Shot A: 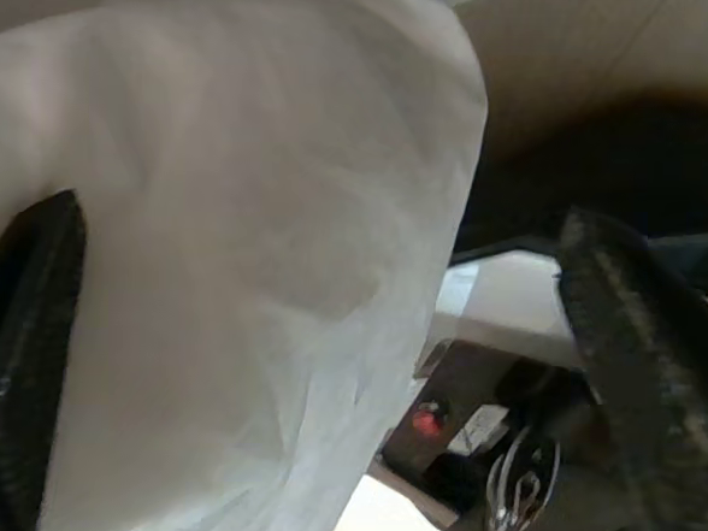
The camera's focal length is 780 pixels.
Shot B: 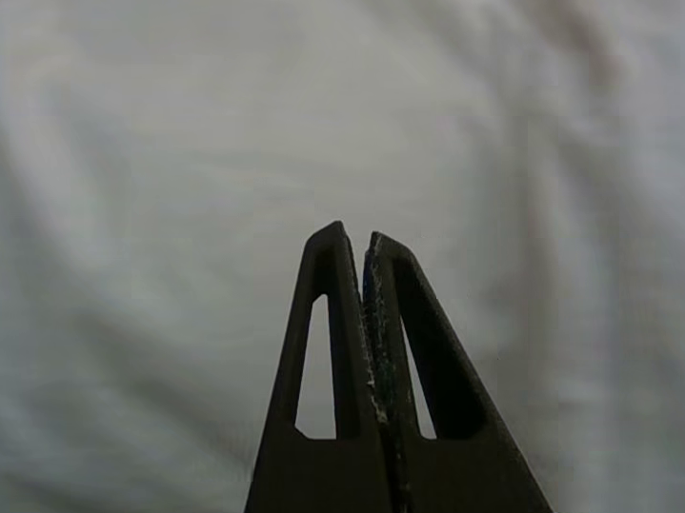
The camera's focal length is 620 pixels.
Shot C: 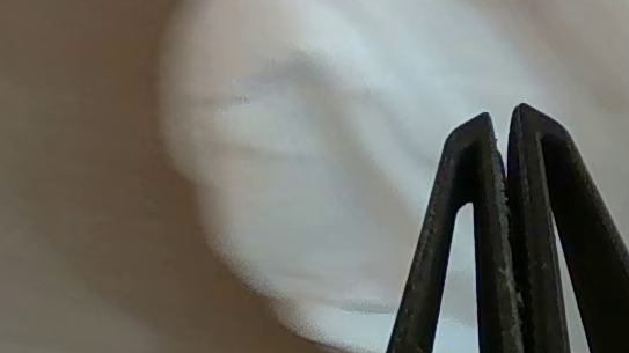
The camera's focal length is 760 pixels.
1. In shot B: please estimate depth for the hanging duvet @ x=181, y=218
approximately 0.261 meters
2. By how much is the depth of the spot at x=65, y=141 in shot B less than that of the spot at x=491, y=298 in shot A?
0.307 meters
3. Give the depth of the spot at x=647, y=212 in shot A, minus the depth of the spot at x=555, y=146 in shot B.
0.315 meters
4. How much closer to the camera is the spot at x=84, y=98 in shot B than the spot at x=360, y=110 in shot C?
0.161 meters
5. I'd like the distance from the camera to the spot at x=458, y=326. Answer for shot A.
approximately 0.606 meters
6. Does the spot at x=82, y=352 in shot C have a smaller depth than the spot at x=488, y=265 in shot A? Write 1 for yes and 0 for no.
0
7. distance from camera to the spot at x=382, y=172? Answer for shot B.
approximately 0.267 meters
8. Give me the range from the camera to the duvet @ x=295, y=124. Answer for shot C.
approximately 0.471 meters
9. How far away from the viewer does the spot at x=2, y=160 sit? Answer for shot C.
approximately 0.958 meters
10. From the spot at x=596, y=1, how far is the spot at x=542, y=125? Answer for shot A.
approximately 0.121 meters
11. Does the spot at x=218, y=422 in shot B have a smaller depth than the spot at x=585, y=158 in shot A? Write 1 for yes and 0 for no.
1
